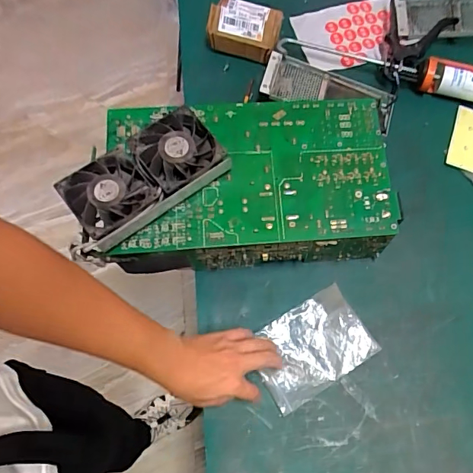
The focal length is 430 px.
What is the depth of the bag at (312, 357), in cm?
62.9
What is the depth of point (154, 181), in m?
0.520
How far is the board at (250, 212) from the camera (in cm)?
63.1
